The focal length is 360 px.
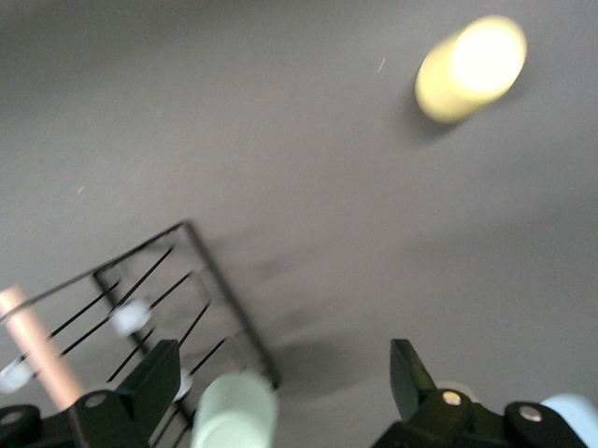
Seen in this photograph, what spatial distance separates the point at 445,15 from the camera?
35.3 cm

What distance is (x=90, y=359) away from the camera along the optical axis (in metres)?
0.445

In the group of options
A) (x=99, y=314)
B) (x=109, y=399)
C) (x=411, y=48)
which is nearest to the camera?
(x=109, y=399)

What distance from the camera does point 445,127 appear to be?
37.2 centimetres

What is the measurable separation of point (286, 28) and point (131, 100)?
7.14 inches

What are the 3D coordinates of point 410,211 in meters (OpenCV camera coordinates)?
(0.118, -0.015, 0.390)

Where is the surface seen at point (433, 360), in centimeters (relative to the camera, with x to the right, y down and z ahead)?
(15.3, 15.8, 41.9)

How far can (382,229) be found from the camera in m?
0.395

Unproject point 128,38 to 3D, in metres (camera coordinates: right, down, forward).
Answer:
(-0.181, -0.196, 0.375)

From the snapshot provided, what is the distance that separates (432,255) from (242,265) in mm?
212

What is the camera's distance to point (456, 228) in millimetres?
390

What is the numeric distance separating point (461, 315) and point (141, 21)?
1.541 ft

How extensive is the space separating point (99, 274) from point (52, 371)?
0.190 metres

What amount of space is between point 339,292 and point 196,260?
0.548 feet

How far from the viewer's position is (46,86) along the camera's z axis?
38.9 cm

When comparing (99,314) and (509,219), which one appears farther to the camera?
(99,314)

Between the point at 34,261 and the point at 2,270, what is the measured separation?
4.3 cm

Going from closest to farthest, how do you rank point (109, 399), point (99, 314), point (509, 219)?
point (109, 399), point (509, 219), point (99, 314)

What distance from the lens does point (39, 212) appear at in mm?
415

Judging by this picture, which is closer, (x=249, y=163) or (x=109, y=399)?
(x=109, y=399)

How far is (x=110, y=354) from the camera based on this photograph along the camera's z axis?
442 millimetres

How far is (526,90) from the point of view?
361mm

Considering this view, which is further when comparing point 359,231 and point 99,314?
point 99,314
